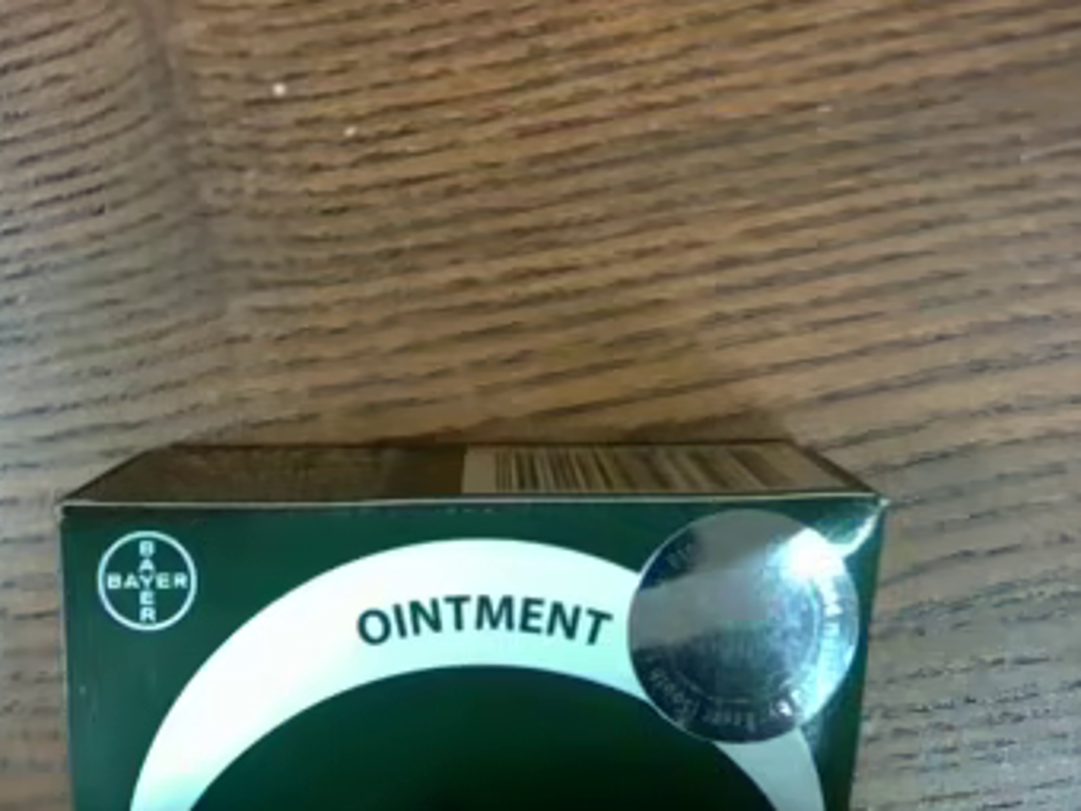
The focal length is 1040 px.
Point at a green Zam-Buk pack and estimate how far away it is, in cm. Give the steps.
Location: (465, 672)
Endpoints: (71, 747), (853, 747)
Size in the image = 853 - 71 = 782 px
Real size ~ 6.0 cm
Depth = focal length * real size / size in the image = 1040 * 6.0 / 782 = 8.0 cm
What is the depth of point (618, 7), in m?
0.095
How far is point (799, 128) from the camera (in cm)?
9.7
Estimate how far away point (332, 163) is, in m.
0.098
